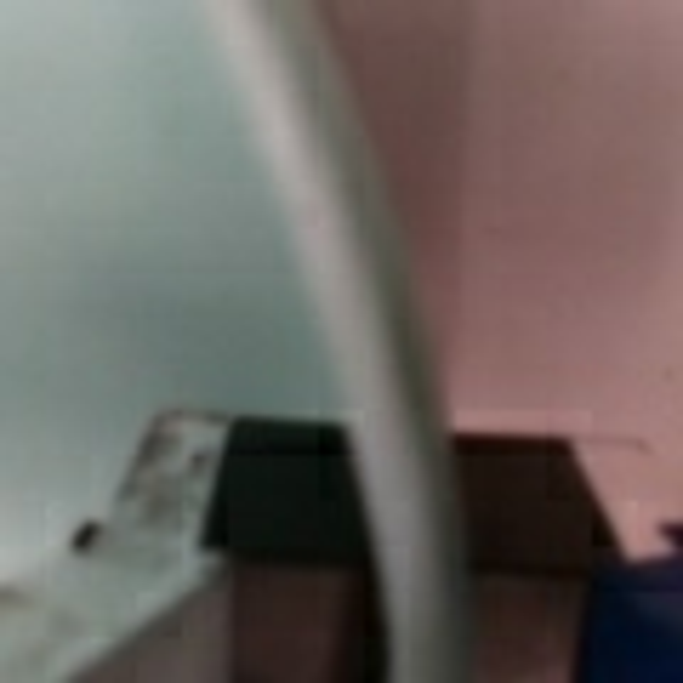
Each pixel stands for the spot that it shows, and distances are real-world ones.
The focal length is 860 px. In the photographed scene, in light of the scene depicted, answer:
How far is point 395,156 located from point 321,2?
0.132 ft

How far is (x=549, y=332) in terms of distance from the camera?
234 millimetres

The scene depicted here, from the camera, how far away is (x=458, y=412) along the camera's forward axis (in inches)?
9.82

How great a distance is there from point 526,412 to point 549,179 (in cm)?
6.6

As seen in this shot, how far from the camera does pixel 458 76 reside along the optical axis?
21.1cm

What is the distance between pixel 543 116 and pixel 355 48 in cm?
4.9

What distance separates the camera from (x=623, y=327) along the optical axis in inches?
9.00

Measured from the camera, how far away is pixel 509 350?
0.238m

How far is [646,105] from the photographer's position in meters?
0.204

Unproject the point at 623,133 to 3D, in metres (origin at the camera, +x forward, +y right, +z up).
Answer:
(0.208, 0.061, 0.056)

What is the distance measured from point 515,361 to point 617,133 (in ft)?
0.214

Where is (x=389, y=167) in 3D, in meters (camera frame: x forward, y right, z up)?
(0.224, 0.005, 0.052)

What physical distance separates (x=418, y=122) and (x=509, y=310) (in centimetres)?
5.5

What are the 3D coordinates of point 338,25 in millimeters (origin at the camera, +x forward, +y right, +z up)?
(212, -7, 84)

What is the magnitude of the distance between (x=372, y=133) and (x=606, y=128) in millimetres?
57

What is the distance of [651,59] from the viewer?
0.656ft

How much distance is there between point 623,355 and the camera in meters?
0.232

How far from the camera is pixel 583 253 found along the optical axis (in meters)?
0.223
